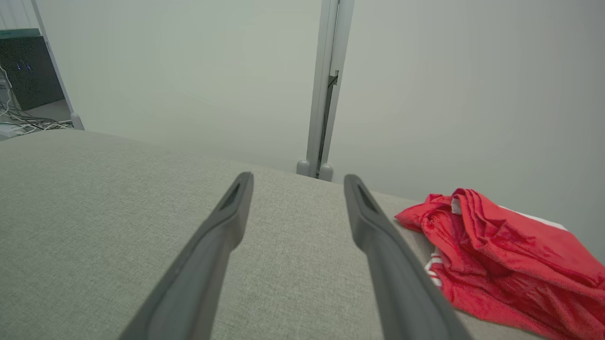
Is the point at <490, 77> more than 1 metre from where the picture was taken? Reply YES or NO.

NO

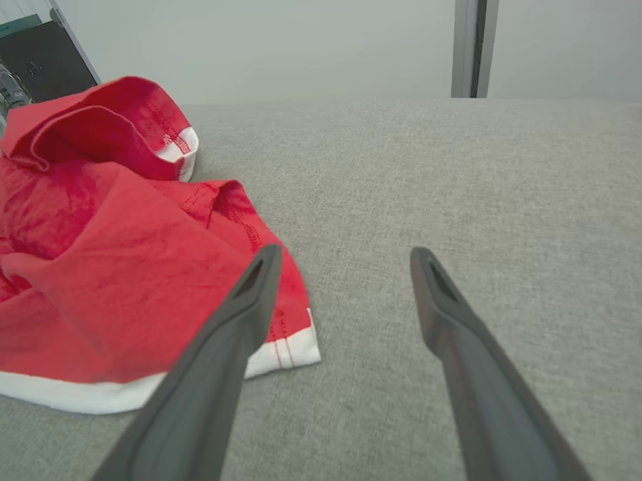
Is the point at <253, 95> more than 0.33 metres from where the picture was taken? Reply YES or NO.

YES

